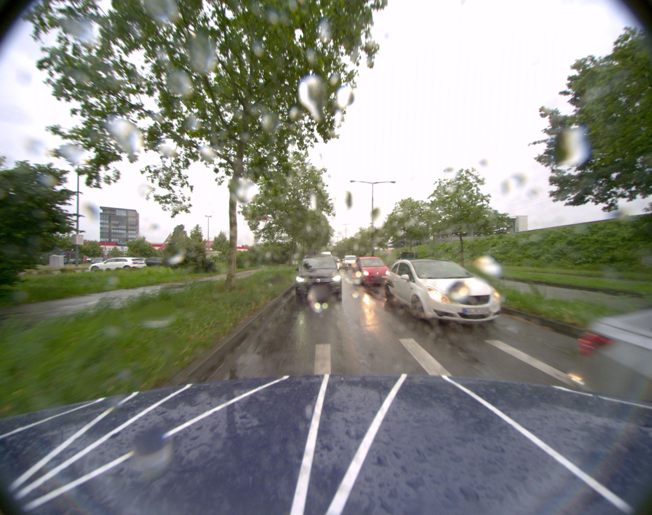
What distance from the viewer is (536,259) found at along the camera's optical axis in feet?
95.6

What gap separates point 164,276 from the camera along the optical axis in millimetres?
15865

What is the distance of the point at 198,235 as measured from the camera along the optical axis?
109 ft

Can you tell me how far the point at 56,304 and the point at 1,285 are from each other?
138 cm

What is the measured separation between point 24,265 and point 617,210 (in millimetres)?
32111

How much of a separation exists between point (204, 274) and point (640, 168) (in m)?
31.9

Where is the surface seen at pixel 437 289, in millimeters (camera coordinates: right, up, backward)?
(2453, -651, -5106)

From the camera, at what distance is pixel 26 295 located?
26.3 ft

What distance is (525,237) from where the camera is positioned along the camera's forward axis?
121 feet

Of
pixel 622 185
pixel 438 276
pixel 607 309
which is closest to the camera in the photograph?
pixel 607 309

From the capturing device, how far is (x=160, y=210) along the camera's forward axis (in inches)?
399

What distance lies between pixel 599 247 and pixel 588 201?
7.82 meters

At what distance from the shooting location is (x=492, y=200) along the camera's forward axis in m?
23.6

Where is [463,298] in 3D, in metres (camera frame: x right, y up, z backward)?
(2.77, -0.78, -4.64)

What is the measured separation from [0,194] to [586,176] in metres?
29.1

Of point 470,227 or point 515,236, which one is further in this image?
point 515,236

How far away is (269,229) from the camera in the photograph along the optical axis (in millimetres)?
24756

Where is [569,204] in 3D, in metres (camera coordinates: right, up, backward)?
(20.50, 4.69, -19.39)

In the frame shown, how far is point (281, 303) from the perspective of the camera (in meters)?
8.22

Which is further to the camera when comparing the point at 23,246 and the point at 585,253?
the point at 585,253

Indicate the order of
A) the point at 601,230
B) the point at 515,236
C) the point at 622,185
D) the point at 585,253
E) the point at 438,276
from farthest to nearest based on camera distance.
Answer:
the point at 515,236, the point at 601,230, the point at 585,253, the point at 622,185, the point at 438,276

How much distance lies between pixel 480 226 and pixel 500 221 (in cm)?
285

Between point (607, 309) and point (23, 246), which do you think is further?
point (23, 246)
